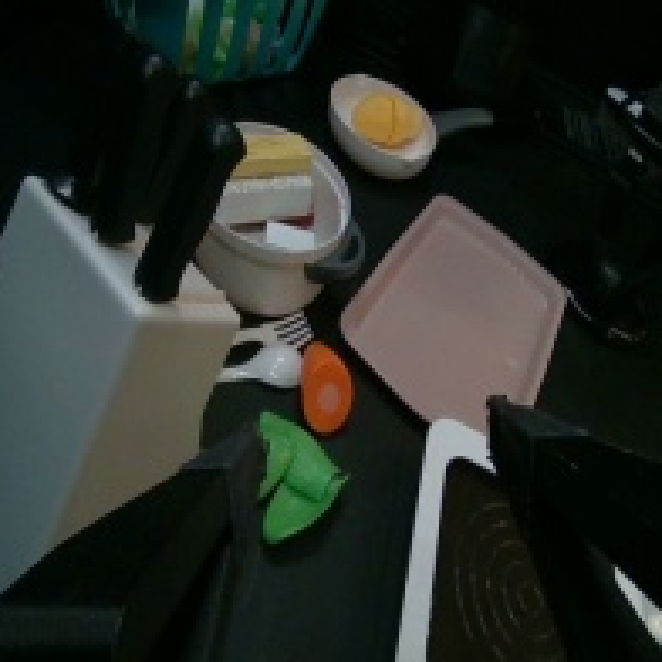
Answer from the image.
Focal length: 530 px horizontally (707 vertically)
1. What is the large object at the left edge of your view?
It is a white knife block with black-handled knives in it.
2. Is pixel [403, 217] in front of the small white pot at pixel [258, 278], as seen from the camera? Yes or no?
No.
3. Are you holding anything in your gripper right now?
No, my gripper is open and there is nothing between its fingers.
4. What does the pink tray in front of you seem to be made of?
It seems to be made of plastic.
5. I'm trying to figure out if the carrot at pixel [325, 390] or pixel [373, 113] is closer to the camera. Which?
The closer one is the carrot at pixel [325, 390].
